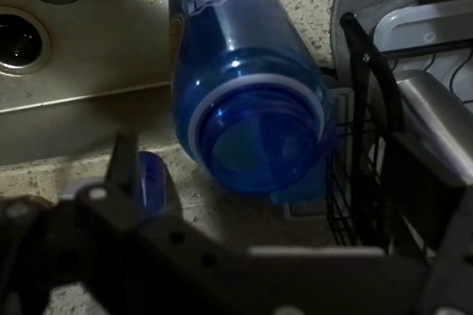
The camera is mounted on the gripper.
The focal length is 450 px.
The blue bottle sits 23.4 cm from the camera.
From the viewpoint of this photo, the round lid located at (259,123) is 23.2 cm away.
To fit around the round lid located at (259,123), the fingers should spread 6.5 cm.
